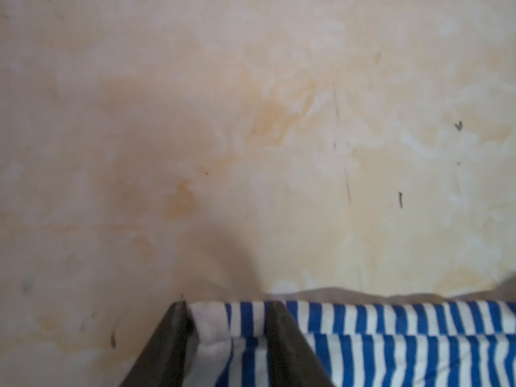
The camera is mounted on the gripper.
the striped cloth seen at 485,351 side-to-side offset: right 0.107 metres
